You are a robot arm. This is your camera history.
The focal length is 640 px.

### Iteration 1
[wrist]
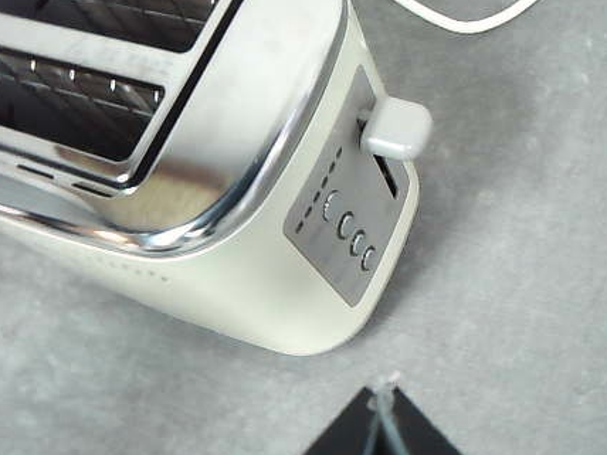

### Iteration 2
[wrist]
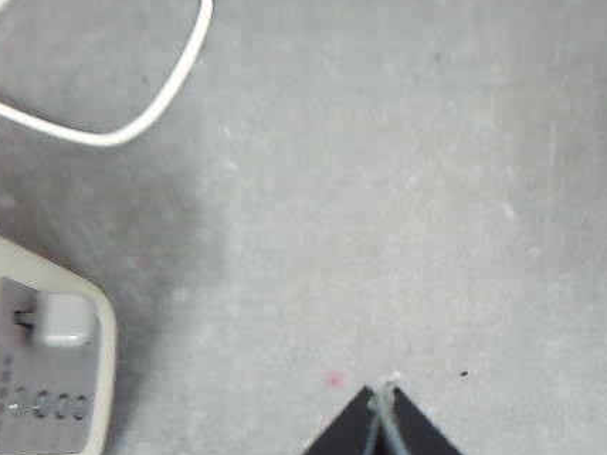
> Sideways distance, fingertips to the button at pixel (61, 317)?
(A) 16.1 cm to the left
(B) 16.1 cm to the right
A
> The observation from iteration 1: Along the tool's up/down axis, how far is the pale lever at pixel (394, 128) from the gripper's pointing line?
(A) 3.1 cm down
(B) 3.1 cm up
B
